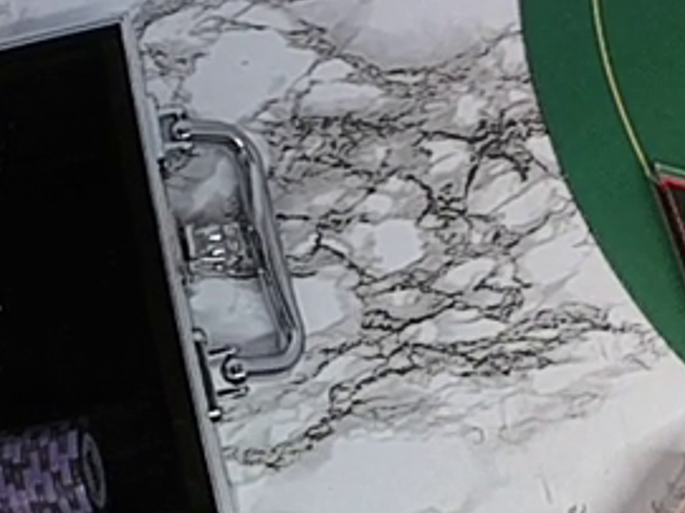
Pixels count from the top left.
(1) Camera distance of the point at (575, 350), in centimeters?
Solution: The point at (575, 350) sits about 33.4 cm away.
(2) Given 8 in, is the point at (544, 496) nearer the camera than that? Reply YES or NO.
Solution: NO
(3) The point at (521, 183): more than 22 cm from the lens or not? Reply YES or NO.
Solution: YES
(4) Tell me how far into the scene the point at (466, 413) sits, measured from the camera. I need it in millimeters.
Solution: Close to 327 mm.
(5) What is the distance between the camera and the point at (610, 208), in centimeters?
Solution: Approximately 34.8 cm.
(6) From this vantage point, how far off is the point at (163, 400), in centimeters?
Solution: It's about 30.1 cm away.
